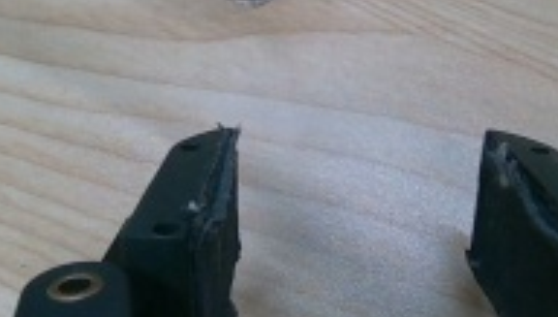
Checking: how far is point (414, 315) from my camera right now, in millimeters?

Around 108 millimeters.

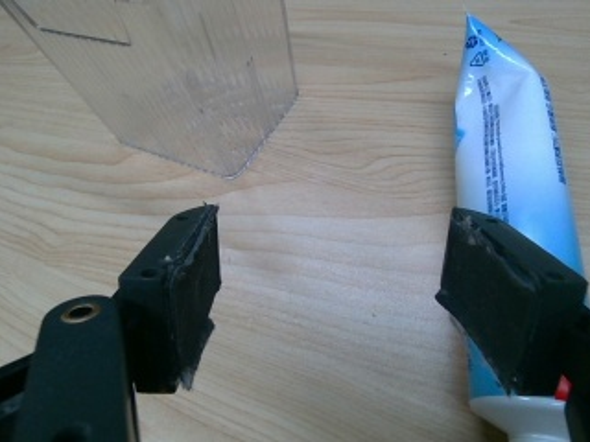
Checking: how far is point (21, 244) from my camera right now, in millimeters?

Around 232 millimeters.

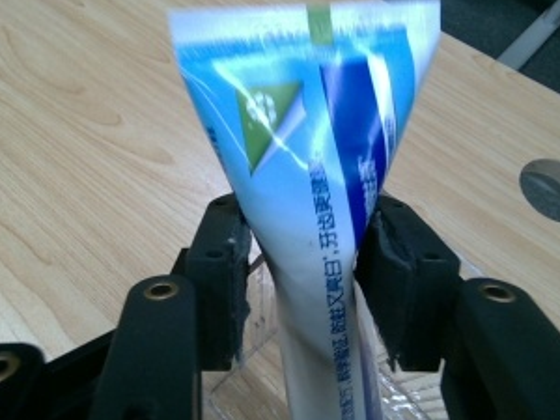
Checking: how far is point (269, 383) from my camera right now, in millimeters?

Around 207 millimeters.

